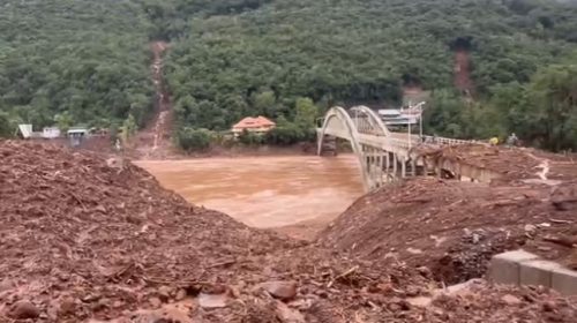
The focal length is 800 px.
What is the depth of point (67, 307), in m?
4.551
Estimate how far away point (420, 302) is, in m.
5.133
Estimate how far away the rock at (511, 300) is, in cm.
515.4
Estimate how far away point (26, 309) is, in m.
4.445
